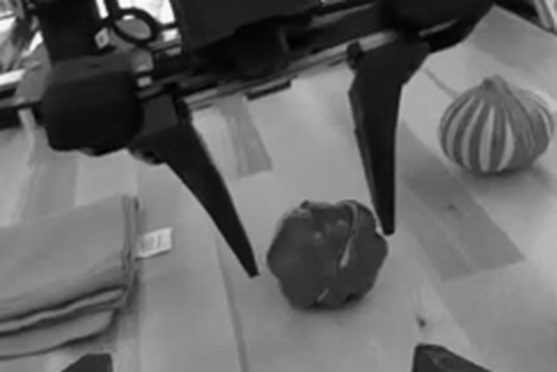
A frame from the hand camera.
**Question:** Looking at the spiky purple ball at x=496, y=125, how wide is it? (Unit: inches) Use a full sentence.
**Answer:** A gripper closing on the spiky purple ball at x=496, y=125 needs an opening of about 2.1 in.

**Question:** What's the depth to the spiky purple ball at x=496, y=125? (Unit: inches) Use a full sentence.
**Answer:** From the viewpoint of this photo, the spiky purple ball at x=496, y=125 is 14.8 in away.

